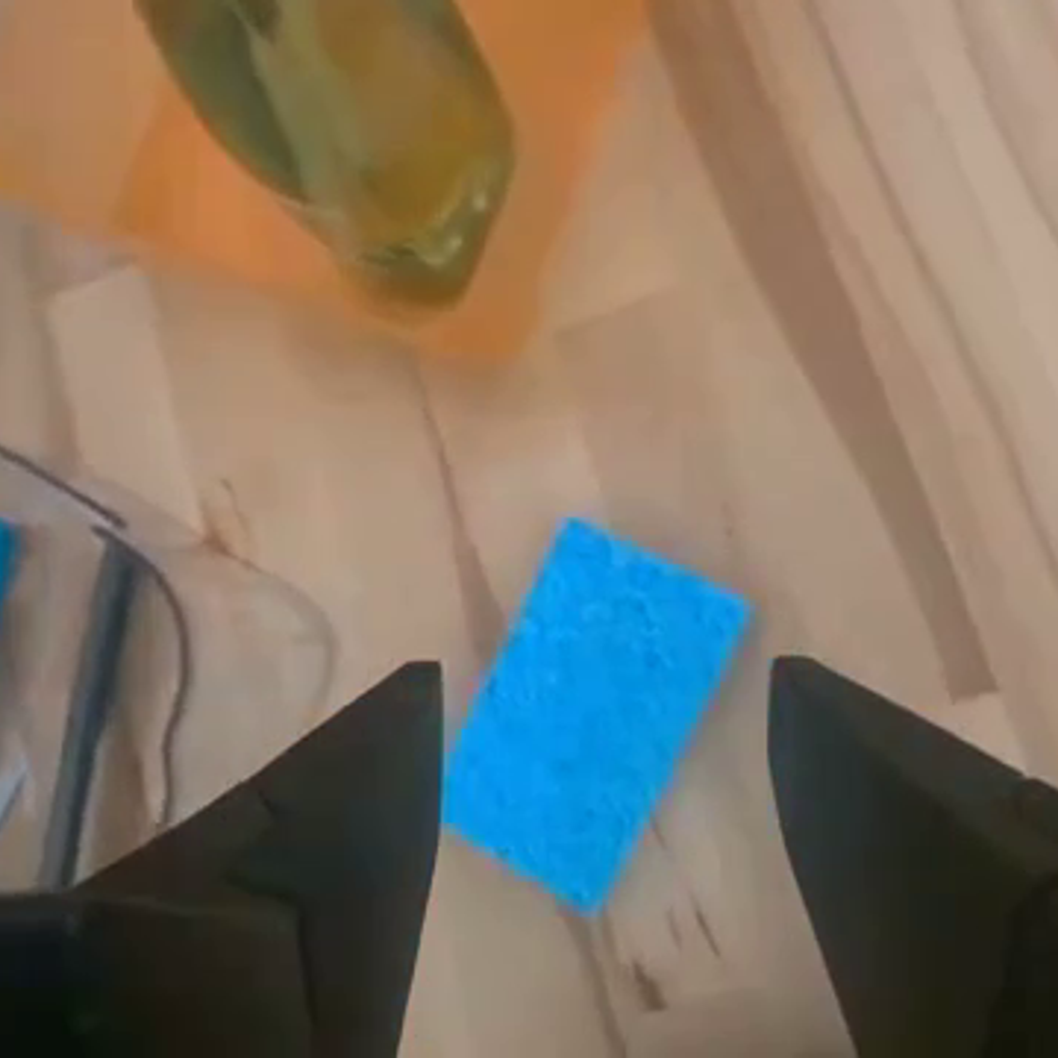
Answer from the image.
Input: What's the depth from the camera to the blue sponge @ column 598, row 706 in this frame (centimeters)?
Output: 28.8 cm
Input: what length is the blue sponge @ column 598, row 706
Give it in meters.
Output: 0.105 m
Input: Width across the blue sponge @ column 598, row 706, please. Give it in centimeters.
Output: 6.4 cm
